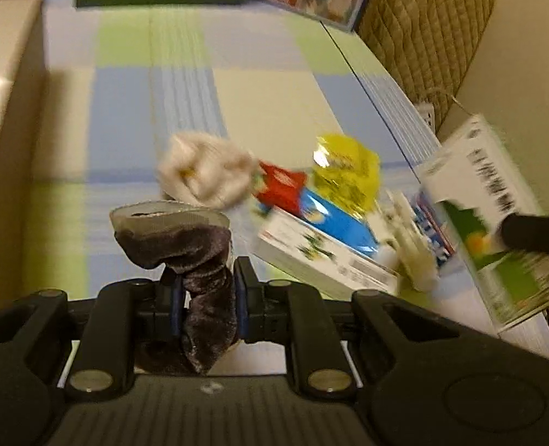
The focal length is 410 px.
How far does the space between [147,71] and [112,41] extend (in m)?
0.08

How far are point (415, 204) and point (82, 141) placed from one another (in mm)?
361

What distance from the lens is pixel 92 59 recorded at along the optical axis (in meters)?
0.43

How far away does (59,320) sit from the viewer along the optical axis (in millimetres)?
85

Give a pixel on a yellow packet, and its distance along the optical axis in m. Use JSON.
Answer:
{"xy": [348, 169], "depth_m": 0.402}

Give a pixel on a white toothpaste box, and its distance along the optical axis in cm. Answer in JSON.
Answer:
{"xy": [326, 256], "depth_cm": 33.2}

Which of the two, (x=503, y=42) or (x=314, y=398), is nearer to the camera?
(x=314, y=398)

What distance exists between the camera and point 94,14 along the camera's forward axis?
48.5 cm

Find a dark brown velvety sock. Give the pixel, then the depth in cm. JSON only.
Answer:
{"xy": [184, 251], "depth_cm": 12.0}

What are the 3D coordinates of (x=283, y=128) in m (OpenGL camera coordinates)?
(0.011, 0.106, -0.451)

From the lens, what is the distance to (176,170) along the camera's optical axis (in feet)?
1.05

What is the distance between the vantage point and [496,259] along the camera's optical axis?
18.2 cm

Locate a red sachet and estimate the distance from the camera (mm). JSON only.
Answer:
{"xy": [280, 185], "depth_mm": 353}

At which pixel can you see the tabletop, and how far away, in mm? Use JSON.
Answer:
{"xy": [266, 92], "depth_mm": 482}

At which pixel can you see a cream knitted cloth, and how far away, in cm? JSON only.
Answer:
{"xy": [206, 174], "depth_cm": 32.7}

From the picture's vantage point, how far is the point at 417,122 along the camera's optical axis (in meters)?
0.54

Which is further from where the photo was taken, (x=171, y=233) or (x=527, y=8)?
(x=527, y=8)

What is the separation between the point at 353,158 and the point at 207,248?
30.9 centimetres

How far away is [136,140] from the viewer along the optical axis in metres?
0.38

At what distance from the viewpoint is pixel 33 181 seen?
0.31m

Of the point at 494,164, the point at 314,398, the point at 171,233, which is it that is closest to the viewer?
the point at 314,398

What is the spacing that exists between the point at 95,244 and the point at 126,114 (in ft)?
0.53

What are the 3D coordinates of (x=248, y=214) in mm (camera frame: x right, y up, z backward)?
(-24, 8, -368)
